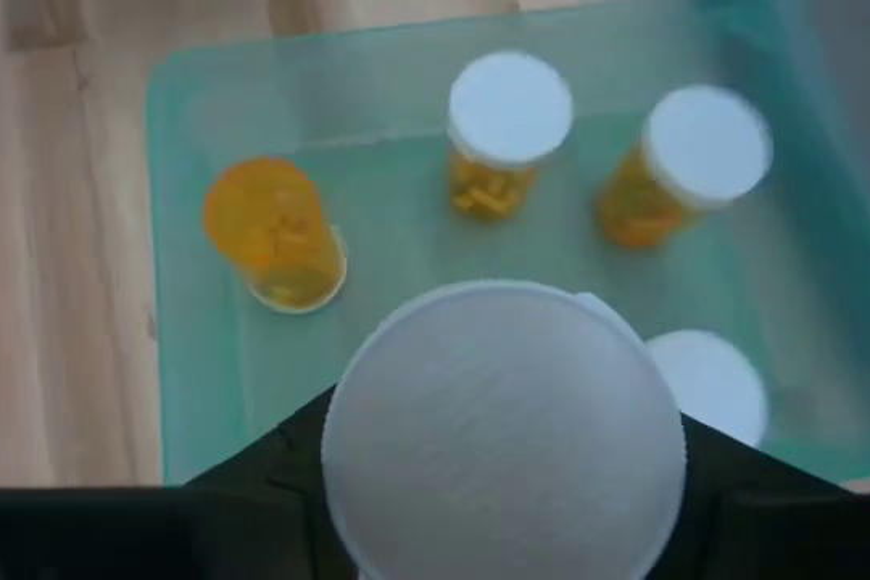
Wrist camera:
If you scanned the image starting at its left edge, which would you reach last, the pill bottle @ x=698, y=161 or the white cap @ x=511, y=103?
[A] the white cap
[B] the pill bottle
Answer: [B]
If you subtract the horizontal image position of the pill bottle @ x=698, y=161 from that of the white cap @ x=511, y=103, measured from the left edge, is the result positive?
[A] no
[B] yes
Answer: [A]
